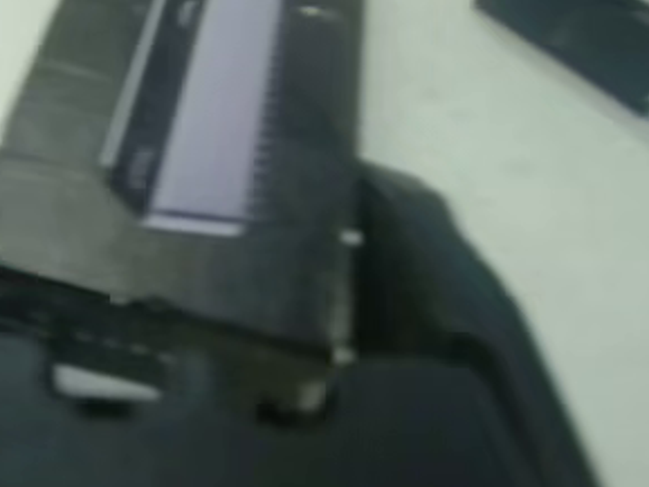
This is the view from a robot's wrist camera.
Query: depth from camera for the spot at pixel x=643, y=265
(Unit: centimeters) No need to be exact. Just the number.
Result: 16
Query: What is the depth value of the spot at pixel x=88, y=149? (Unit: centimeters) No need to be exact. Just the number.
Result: 9
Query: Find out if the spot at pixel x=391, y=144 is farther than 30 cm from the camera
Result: No.
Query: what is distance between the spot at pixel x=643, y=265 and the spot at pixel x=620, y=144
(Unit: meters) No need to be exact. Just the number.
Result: 0.03
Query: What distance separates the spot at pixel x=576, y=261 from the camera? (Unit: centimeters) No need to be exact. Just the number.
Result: 15
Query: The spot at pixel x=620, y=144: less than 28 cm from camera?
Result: Yes.
